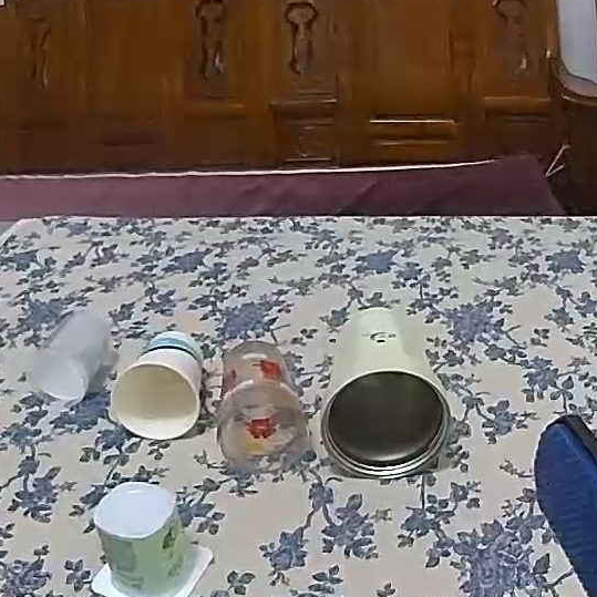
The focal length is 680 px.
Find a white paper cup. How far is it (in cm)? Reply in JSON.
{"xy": [155, 400], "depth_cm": 52.7}
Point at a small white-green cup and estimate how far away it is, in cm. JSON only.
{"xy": [150, 555], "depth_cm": 36.1}
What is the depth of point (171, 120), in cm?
165.6
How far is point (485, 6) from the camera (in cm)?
143.4
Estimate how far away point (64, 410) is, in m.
0.572
